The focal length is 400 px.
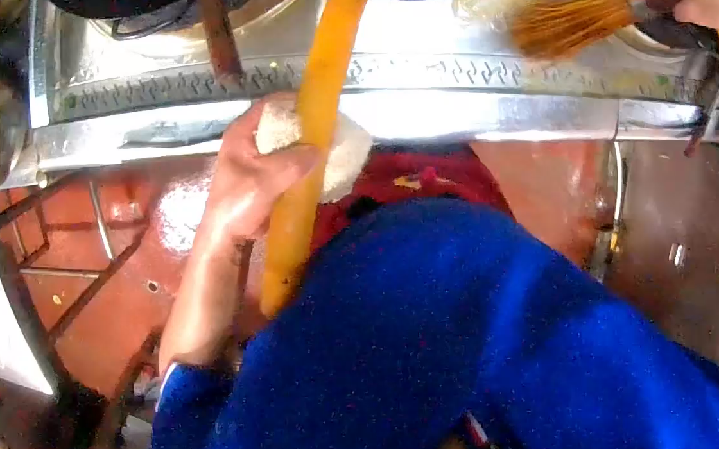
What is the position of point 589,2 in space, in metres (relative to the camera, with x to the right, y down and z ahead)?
(0.270, -0.272, 0.366)

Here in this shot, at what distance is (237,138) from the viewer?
1.009 ft

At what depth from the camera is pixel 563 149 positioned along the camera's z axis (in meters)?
1.663

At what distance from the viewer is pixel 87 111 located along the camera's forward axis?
54.9 centimetres

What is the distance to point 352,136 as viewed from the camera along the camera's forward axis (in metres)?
0.346

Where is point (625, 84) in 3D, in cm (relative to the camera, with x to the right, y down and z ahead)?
(48.8, -25.9, 58.2)

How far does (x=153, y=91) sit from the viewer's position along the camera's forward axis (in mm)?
563

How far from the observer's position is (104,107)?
0.559m

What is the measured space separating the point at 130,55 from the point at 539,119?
0.687 m

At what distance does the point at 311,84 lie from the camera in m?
0.309

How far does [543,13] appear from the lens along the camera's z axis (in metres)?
0.424

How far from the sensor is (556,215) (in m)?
1.605

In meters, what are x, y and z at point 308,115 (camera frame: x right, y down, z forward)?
(-0.044, -0.087, 0.314)
